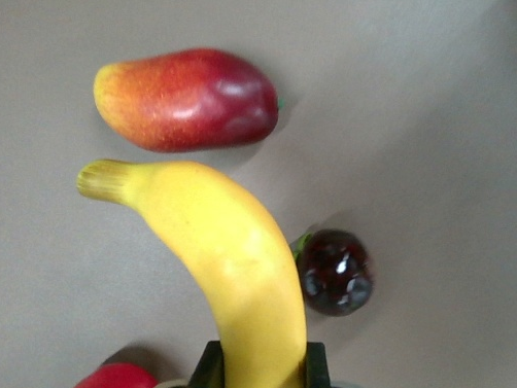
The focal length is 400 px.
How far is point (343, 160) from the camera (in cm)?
30.4
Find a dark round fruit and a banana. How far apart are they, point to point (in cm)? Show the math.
Dark round fruit: pixel (333, 262), depth ≈ 26.6 cm
Banana: pixel (214, 224), depth ≈ 13.6 cm
Offset across the image ≈ 6.0 cm
Depth offset = 26.6 - 13.6 = 13.0 cm
Straight-line distance = √(offset across the image² + depth offset²) = √(6.0² + 13.0²) = 14.3 cm
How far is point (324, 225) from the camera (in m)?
0.312
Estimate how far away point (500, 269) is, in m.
0.320
